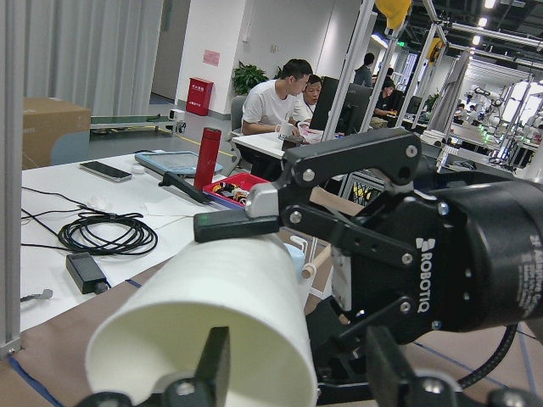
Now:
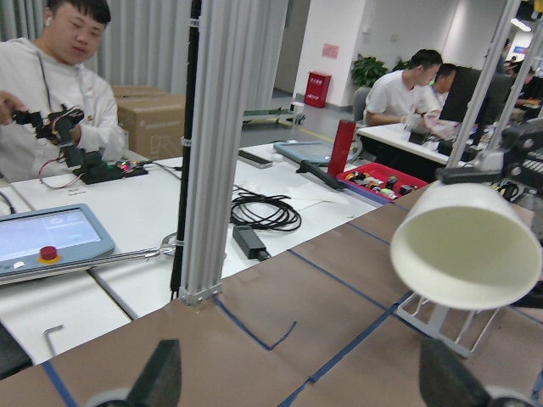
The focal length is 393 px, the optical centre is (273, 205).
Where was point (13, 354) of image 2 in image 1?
out of view
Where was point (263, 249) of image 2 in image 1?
[102, 280]
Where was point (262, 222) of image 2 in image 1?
[107, 247]
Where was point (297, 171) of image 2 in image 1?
[160, 184]
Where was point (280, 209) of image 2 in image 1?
[132, 229]
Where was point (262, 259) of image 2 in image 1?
[99, 292]
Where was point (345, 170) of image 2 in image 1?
[213, 181]
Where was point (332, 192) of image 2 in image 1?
[197, 205]
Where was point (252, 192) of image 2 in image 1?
[100, 211]
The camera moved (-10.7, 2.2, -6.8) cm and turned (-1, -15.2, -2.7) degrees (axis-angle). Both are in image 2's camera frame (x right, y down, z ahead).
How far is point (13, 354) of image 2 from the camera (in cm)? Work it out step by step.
Match in image 1: out of view, so can't triangulate
Estimated depth ≈ 54.8 cm
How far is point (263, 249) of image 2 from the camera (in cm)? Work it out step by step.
Match in image 1: (102, 280)
Lens distortion: small
With the camera's turn undone = (102, 280) rotated by (1, 15.2, 2.7) degrees = (213, 262)
Parallax in x = 213 - 263 = -50 px
Pixels from centre = 213 - 273 = -60 px
Depth = (focal length · move right - pixels from centre · move ahead) / parallax = (393 · (-10.7) - (-60) · (-6.8)) / (-50) = (-4205.1 - 408) / (-50) = -4613.1 / (-50) = 92.3 cm
